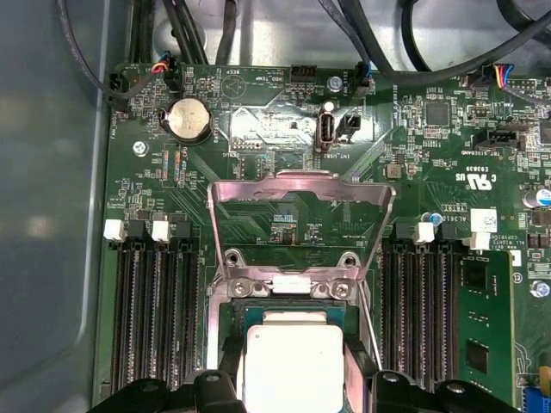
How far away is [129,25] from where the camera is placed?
185 mm

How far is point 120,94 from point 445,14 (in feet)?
0.586

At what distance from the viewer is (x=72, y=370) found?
14.4 centimetres

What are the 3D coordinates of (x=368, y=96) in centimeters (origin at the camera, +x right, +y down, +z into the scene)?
(4.7, -5.7, 17.1)

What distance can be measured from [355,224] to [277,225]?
3.7cm

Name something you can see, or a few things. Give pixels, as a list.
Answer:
- thin square silvery cpu cover (301, 184)

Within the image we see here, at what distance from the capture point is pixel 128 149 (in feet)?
0.544

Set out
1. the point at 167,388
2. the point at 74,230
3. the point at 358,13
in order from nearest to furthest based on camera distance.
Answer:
the point at 167,388
the point at 358,13
the point at 74,230

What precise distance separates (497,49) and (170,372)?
21.6 centimetres

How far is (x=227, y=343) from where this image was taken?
14.3 centimetres

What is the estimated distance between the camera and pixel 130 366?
6.12 inches

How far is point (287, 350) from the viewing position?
0.147m

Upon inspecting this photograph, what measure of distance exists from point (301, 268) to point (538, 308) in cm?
11.6

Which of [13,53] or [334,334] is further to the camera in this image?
[334,334]

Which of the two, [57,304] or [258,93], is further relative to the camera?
[258,93]

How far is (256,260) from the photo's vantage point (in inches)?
6.39

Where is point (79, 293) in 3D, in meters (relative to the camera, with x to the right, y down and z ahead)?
(-0.085, 0.037, 0.149)

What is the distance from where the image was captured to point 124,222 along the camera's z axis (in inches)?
6.38
